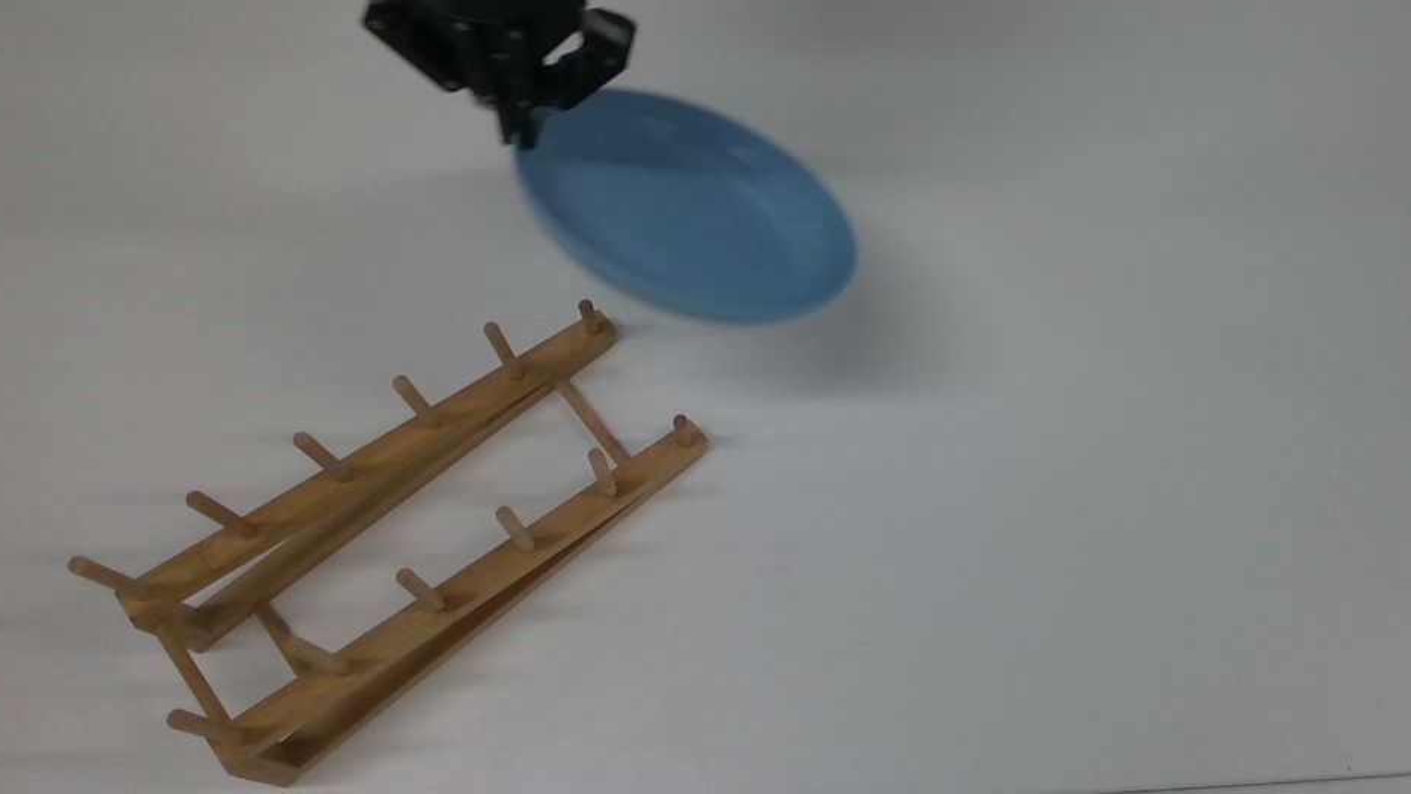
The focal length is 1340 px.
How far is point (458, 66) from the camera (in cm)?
67.5
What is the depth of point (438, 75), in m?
0.672
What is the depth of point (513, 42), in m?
0.632
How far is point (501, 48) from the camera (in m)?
0.650
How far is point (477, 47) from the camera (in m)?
0.642
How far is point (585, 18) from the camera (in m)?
0.636
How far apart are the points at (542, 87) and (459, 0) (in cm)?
10.0
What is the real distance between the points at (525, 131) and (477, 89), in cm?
3.8
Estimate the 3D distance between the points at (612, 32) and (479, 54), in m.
0.066
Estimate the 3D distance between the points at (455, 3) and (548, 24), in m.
0.054
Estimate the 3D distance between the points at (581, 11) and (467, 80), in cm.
8.5
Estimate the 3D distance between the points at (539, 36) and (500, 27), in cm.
1.9
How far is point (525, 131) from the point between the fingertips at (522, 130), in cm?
2.0
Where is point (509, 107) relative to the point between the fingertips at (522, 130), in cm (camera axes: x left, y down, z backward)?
0.2, -1.0, 2.2
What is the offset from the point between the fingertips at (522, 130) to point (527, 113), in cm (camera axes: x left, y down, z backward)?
-1.0, -0.6, 3.2
